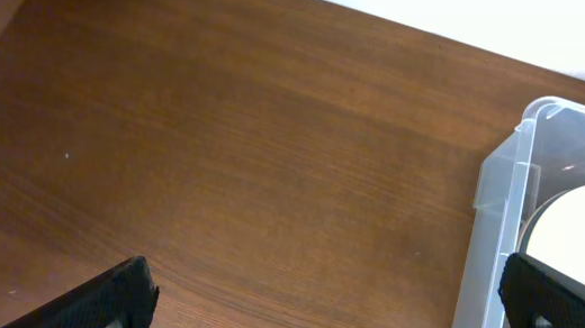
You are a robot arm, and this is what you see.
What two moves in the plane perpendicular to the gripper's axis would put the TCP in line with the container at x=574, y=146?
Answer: Shift 25.5 centimeters to the right and 9.6 centimeters down.
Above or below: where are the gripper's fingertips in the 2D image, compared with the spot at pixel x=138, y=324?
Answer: In the 2D image, the gripper's fingertips are above the spot at pixel x=138, y=324.
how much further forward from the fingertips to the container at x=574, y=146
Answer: Looks like 27.2 centimeters.
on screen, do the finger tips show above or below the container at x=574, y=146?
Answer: The finger tips appear below the container at x=574, y=146 in the picture.
